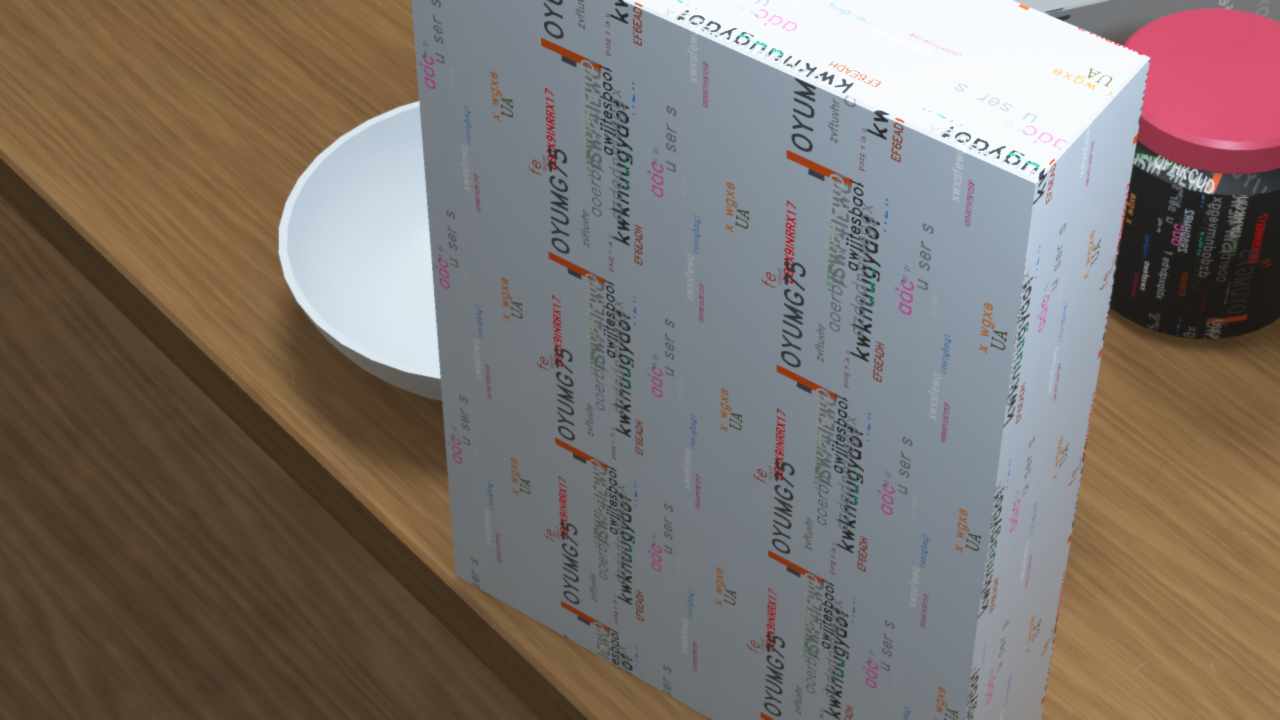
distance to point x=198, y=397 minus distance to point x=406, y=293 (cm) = 121.1
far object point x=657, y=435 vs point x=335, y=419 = point x=335, y=419
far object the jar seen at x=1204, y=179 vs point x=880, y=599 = jar seen at x=1204, y=179
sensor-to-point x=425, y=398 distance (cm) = 101.5
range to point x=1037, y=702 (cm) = 89.1
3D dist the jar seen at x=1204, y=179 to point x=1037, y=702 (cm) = 20.5
